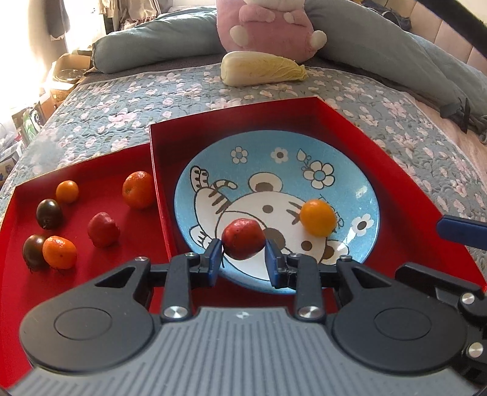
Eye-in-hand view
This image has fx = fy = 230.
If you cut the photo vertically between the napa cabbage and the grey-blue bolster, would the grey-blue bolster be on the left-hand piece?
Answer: Yes.
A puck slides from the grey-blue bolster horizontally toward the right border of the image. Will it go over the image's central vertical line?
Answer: Yes.
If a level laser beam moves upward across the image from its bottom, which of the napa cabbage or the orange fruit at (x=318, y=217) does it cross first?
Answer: The orange fruit.
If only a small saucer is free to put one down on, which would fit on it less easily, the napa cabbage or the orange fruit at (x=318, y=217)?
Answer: The napa cabbage.
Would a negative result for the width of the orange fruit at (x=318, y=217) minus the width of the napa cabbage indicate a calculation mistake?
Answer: No.
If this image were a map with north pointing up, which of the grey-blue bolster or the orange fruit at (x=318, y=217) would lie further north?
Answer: The grey-blue bolster.
